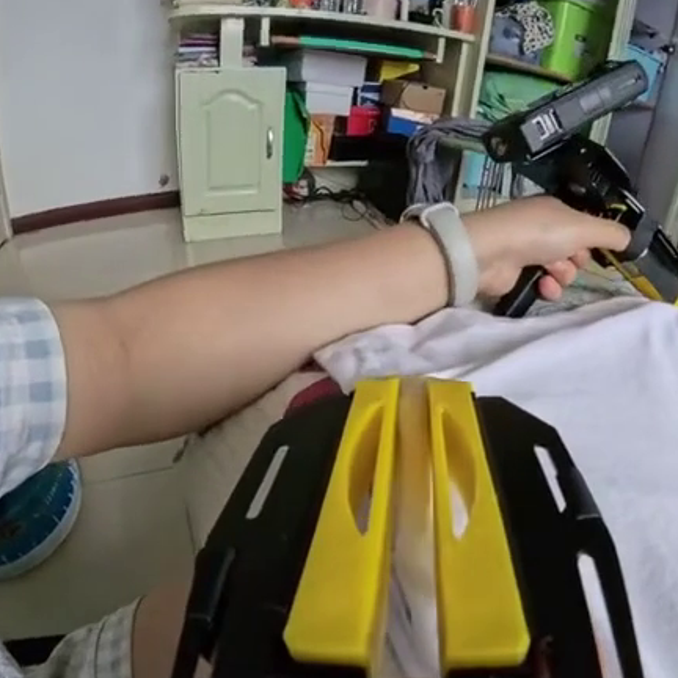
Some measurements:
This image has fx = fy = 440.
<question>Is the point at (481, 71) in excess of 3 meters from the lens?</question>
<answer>no</answer>
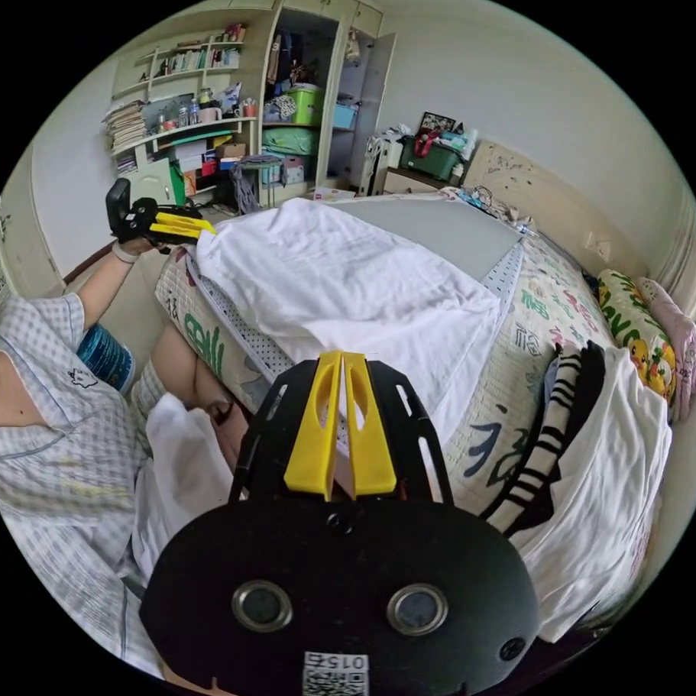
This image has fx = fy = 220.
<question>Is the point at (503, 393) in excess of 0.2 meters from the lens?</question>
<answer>yes</answer>
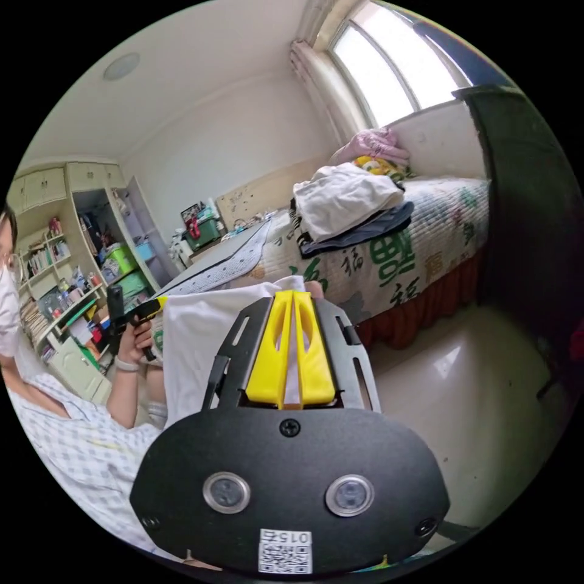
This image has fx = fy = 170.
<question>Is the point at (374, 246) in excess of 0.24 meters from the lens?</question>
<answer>yes</answer>
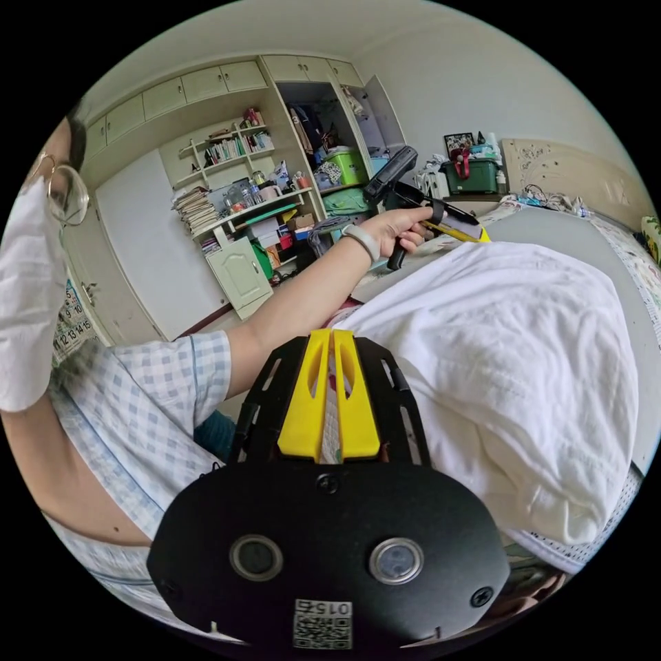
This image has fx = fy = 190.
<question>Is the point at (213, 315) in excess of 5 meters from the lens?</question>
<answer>no</answer>
